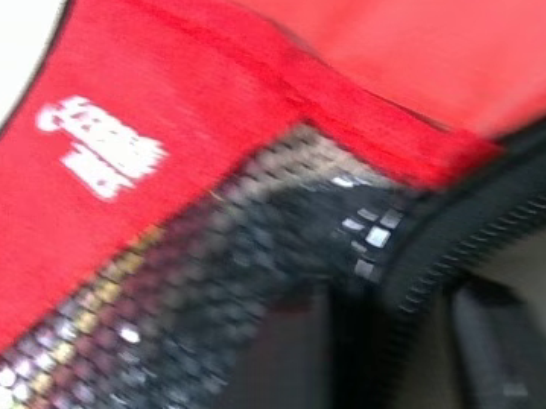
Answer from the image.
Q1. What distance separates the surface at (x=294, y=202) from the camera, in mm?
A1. 101 mm

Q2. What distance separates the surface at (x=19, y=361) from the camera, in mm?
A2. 117 mm

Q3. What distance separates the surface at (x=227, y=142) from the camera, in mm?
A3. 116 mm

